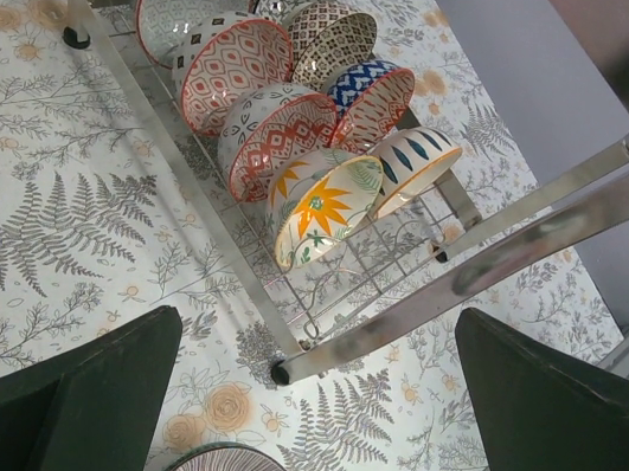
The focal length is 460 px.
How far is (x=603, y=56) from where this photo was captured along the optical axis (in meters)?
0.18

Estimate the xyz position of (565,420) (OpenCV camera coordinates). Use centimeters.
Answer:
(4.5, 3.3, 8.0)

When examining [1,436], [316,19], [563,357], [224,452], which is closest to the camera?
[1,436]

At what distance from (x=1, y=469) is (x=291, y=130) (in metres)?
0.41

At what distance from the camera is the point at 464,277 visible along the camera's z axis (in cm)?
27.1

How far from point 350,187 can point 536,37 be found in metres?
0.53

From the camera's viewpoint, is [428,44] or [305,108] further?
[428,44]

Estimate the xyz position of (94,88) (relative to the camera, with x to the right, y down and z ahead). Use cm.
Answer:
(-21.1, -14.1, 44.8)

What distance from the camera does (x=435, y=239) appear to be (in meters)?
0.58

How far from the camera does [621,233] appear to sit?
2.368ft

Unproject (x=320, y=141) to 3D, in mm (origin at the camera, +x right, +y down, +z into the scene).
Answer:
(6, -90, 445)

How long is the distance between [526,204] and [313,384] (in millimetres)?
276

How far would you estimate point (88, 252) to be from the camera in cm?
38.7

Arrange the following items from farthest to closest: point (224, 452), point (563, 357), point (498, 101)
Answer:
point (498, 101) → point (224, 452) → point (563, 357)

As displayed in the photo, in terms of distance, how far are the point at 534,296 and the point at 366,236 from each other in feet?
0.92

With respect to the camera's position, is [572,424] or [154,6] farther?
[154,6]

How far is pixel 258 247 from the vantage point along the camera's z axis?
461mm

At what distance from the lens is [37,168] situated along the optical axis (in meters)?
0.40

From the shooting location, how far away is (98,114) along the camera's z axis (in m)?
0.44

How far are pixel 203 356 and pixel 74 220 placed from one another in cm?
15.9

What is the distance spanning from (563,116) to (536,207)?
1.257 ft

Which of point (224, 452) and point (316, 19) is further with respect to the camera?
point (316, 19)

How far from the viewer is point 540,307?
627 millimetres
